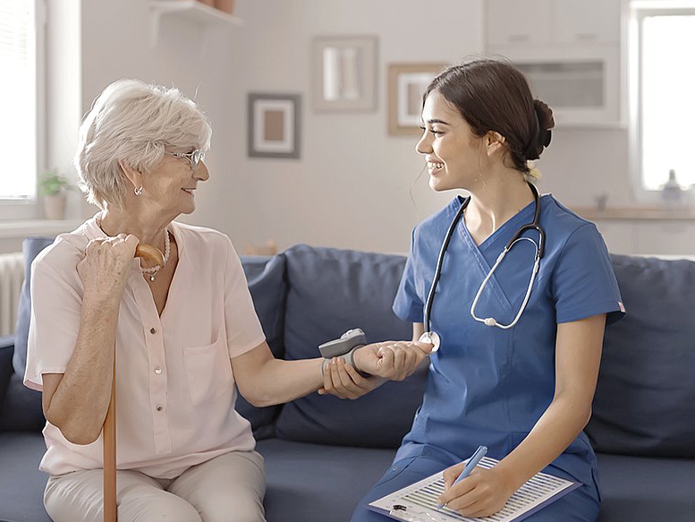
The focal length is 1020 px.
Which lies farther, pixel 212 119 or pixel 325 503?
pixel 212 119

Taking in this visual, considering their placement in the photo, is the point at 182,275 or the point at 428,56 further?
the point at 428,56

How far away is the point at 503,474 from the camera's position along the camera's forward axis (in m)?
1.61

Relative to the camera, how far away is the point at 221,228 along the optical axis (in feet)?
18.3

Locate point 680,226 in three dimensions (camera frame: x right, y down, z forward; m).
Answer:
(2.04, -0.21, 6.18)

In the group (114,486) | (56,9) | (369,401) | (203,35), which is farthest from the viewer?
(203,35)

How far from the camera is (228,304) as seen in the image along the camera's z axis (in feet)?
6.42

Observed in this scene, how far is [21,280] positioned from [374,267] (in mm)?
1556

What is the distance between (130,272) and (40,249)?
0.80m

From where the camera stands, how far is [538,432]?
1695mm

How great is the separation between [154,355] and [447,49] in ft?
12.6

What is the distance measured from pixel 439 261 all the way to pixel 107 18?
278cm

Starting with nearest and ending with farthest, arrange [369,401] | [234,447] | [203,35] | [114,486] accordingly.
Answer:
[114,486] → [234,447] → [369,401] → [203,35]

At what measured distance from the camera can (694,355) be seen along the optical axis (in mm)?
2132

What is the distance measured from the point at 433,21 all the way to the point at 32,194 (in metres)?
2.36

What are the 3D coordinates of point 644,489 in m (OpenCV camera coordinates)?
(0.57, 0.44, 1.92)

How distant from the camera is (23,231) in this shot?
369 centimetres

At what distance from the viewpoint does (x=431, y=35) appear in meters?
5.37

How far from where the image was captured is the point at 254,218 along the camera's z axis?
567cm

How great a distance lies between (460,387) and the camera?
73.8 inches

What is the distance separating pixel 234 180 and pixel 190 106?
379cm

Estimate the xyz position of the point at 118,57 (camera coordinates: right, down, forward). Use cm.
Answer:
(-96, -86, 438)

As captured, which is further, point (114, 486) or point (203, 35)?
point (203, 35)
